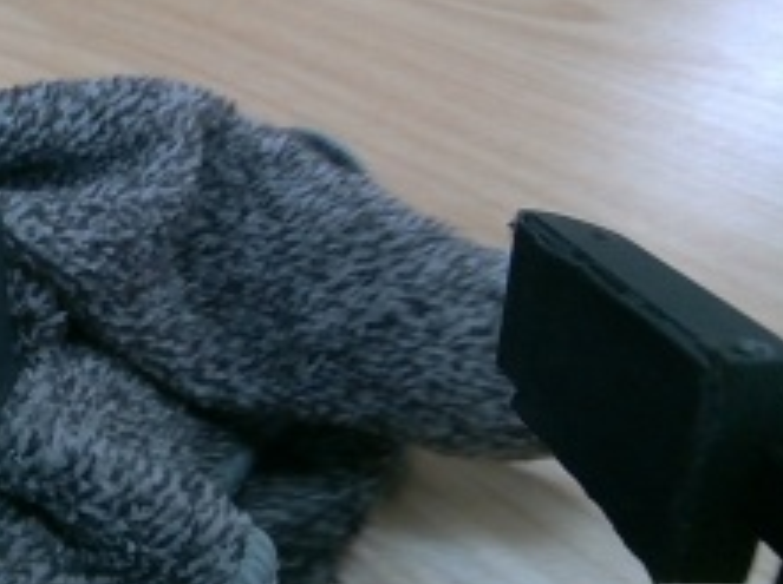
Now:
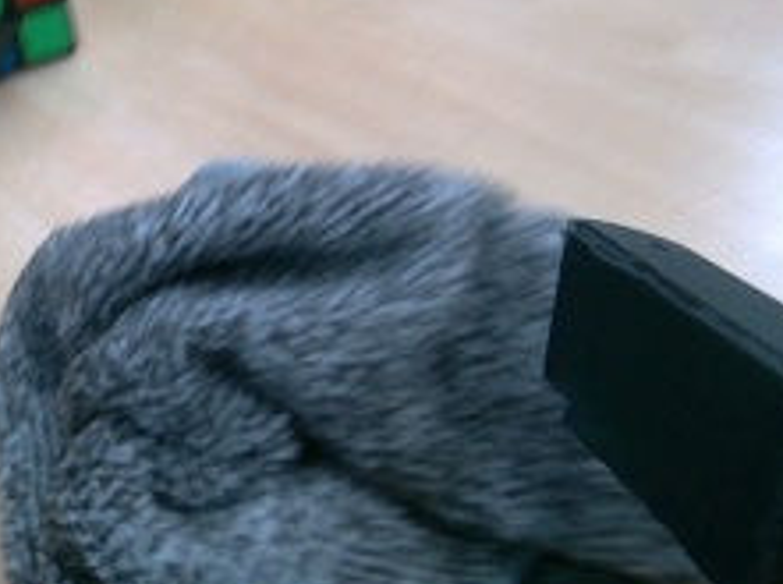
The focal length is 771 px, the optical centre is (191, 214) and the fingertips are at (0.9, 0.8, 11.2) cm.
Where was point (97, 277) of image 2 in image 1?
out of view
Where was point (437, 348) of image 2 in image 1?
[180, 241]
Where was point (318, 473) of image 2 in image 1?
[83, 351]
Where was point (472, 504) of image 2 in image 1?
[213, 380]
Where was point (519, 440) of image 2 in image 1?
[244, 320]
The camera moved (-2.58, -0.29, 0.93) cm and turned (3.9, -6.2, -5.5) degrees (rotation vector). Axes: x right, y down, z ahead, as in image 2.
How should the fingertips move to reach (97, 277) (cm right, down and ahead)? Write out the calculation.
Match in image 1: out of view, so can't triangulate
Estimated depth ≈ 13.6 cm
Right of the camera = (x - centre x) * depth / focal length = (97 - 191) * 13.6 / 771 = -1.7 cm
Down from the camera = (y - centre y) * depth / focal length = (277 - 214) * 13.6 / 771 = 1.1 cm
From the fingertips = (right, down, depth) - fingertips = (-1.7, 1.1, 13.6) - (0.9, 0.8, 11.2) = (-2.6, 0.3, 2.4) cm
Between the fingers? no
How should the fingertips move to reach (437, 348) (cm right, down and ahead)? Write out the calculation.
Match in image 1: (180, 241)
Lens distortion: small
Without the rotation = (180, 241) rotated by (-3.9, 6.2, 5.5) degrees = (259, 297)
Parallax in x = 259 - 437 = -178 px
Pixels from centre = 259 - 191 = 68 px
Depth = (focal length * move right - pixels from centre * move ahead) / parallax = (771 * (-2.58) - 68 * 0.93) / (-178) = (-1989.18 - 63.24) / (-178) = -2052.42 / (-178) = 11.5 cm
Right of the camera = (x - centre x) * depth / focal length = (437 - 191) * 11.5 / 771 = 3.7 cm
Down from the camera = (y - centre y) * depth / focal length = (348 - 214) * 11.5 / 771 = 2.0 cm
From the fingertips = (right, down, depth) - fingertips = (3.7, 2.0, 11.5) - (0.9, 0.8, 11.2) = (2.8, 1.2, 0.3) cm
Between the fingers? maybe
